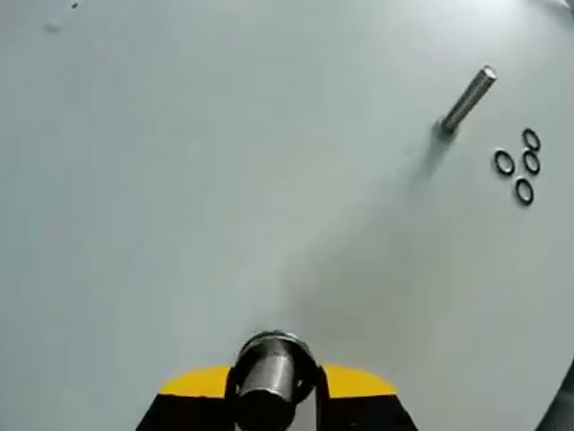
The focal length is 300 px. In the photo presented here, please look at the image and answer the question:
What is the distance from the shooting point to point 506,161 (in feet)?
0.53

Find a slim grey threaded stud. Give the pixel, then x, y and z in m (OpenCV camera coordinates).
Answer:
[468, 102], at (0.096, -0.061, 0.131)

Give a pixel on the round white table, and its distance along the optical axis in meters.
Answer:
(193, 128), 0.174 meters

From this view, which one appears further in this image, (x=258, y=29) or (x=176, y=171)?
(x=258, y=29)

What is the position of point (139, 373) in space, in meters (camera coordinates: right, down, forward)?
(-0.084, 0.089, 0.141)

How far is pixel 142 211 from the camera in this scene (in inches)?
6.42

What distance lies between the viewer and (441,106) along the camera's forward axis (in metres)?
0.17

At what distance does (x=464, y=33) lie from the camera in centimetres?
19.0

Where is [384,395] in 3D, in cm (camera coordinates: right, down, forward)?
(3.0, 5.4, 7.7)

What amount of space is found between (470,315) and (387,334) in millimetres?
52

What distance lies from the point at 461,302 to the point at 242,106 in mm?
172

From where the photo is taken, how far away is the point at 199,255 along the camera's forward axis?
0.16 metres

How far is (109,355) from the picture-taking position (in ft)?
0.47

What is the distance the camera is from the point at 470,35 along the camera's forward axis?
0.623 ft

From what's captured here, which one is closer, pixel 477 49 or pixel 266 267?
pixel 266 267

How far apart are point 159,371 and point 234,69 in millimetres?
192

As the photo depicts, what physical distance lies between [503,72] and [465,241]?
0.506 ft

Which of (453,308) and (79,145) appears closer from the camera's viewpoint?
(453,308)

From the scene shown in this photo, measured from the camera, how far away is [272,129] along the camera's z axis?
0.17m
